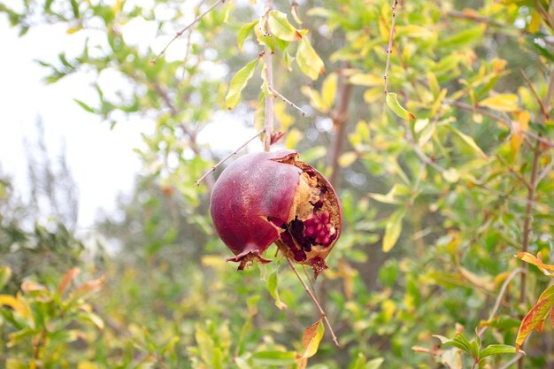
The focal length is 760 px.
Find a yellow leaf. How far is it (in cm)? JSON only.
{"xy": [519, 131], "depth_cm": 65.0}
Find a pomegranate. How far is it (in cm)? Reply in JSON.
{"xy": [276, 210], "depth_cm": 46.6}
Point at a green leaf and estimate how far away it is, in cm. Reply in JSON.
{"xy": [239, 84], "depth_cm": 53.7}
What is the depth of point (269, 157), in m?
0.481
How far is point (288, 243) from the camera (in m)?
0.514
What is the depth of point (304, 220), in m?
0.501
